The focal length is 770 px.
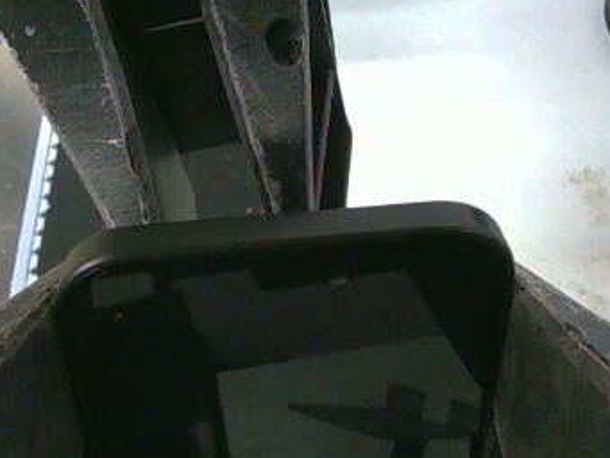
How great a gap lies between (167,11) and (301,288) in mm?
77

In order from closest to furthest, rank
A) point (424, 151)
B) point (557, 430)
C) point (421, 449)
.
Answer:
1. point (557, 430)
2. point (421, 449)
3. point (424, 151)

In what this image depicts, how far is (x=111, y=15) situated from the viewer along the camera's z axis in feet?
0.509

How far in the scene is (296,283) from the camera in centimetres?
11.4

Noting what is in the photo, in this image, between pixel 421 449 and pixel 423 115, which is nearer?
pixel 421 449

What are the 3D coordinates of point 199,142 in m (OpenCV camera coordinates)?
(-0.025, -0.021, 0.184)

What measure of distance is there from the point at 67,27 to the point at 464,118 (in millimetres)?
330

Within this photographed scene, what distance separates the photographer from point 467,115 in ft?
1.455

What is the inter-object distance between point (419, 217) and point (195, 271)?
0.033 m

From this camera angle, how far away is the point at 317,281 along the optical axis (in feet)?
0.374

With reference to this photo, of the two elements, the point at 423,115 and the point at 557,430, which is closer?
the point at 557,430

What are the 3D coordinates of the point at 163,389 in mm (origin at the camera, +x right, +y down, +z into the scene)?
(-22, 25, 121)

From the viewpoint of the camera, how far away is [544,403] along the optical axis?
111 millimetres

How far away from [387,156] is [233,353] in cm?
32.2

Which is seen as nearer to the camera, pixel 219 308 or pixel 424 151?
pixel 219 308

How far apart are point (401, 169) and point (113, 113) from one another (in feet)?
0.945

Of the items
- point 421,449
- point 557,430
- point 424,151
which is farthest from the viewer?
point 424,151

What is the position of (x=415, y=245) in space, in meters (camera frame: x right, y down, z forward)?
(0.016, 0.002, 0.112)

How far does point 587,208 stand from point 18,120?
320 mm

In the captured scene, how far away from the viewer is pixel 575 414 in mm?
98

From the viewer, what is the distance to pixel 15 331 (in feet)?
0.343

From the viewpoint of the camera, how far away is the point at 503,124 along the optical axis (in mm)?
441

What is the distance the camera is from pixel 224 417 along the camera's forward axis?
125mm
